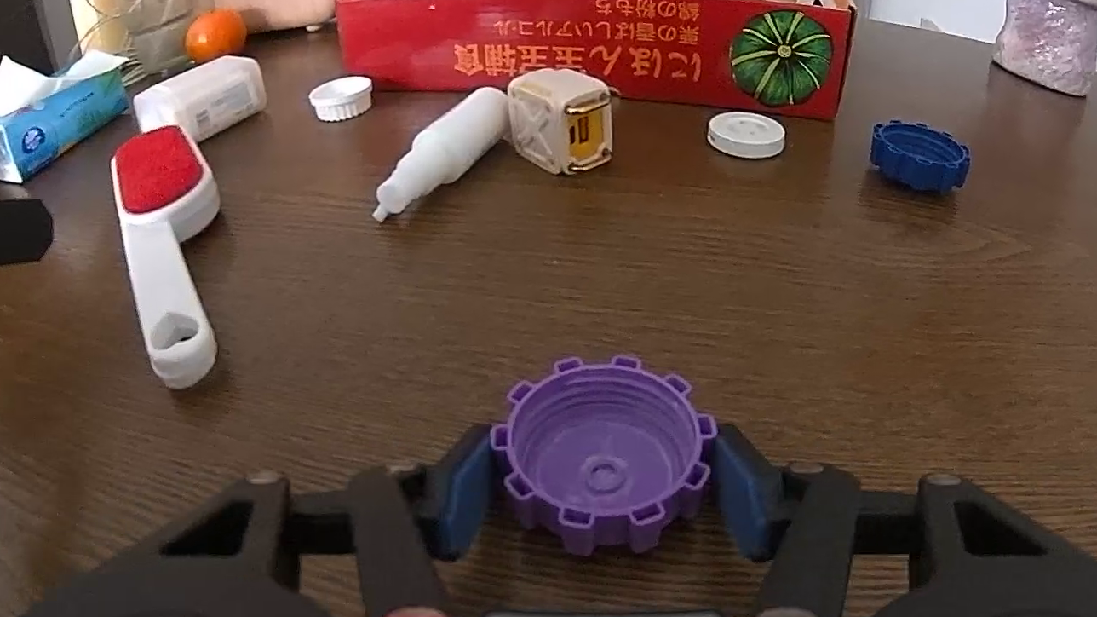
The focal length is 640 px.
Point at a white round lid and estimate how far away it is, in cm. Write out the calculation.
Location: (737, 133)
Endpoints: (707, 131), (784, 139)
Size in pixels = √((784 − 707)² + (139 − 131)²) = 77 px
Physical size ≈ 4.0 cm
Depth = focal length × physical size / size in pixels = 640 × 4.0 / 77 = 33.2 cm
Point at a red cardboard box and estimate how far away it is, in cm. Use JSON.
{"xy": [689, 25], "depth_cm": 33.1}
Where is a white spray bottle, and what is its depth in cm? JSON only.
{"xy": [457, 136], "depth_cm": 28.1}
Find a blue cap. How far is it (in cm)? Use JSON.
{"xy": [916, 156], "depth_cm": 27.4}
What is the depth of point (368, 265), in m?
0.242
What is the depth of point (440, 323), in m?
0.214
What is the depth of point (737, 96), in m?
0.354
